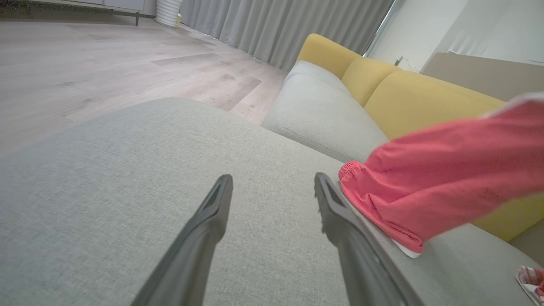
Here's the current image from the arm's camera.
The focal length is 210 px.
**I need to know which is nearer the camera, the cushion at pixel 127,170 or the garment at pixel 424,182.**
the cushion

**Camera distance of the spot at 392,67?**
~152.7 centimeters

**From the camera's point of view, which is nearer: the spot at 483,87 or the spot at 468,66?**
the spot at 483,87

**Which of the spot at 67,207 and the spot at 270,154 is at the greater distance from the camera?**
the spot at 270,154

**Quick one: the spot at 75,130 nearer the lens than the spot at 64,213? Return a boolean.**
false

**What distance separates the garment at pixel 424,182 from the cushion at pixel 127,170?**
~37.2 centimeters

